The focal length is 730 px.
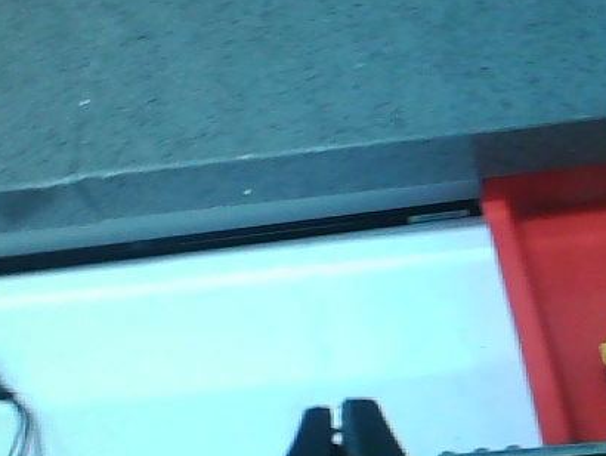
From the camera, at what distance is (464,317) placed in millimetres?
422

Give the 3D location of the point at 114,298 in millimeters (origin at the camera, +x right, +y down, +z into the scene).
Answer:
(-120, 45, 471)

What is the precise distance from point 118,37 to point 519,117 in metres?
0.25

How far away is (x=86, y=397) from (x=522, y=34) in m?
0.33

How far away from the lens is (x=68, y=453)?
1.354 feet

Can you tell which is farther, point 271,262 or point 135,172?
point 271,262

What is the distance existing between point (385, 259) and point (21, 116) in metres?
0.23

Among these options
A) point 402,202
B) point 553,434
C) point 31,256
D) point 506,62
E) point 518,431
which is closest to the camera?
point 553,434

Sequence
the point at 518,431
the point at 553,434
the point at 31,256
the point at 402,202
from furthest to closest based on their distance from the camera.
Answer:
1. the point at 31,256
2. the point at 402,202
3. the point at 518,431
4. the point at 553,434

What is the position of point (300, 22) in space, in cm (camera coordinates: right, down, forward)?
(-0.1, -12.5, 45.2)

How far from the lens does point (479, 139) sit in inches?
15.10

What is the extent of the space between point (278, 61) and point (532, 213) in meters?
0.18

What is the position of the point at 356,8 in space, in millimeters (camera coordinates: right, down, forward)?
(33, -134, 452)

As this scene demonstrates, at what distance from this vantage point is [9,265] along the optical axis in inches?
19.67

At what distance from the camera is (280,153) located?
0.39 m

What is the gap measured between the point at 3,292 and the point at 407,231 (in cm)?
26.7

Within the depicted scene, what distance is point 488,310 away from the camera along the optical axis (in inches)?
16.61

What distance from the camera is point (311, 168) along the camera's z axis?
0.40 m

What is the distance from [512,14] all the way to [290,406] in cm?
26.0

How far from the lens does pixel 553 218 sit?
0.45 meters

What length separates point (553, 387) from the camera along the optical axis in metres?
0.36

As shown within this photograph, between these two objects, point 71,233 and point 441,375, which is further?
point 71,233

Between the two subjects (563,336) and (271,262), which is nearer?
(563,336)
